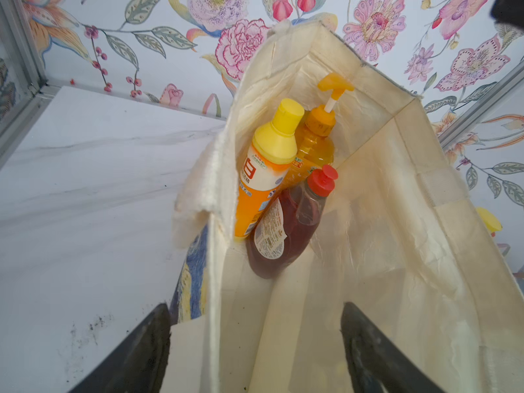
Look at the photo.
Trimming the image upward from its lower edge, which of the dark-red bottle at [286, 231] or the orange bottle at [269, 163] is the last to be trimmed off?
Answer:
the orange bottle
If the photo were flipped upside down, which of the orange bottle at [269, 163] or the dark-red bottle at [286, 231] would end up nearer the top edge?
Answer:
the dark-red bottle
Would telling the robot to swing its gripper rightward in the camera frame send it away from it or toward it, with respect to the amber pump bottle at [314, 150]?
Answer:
toward it
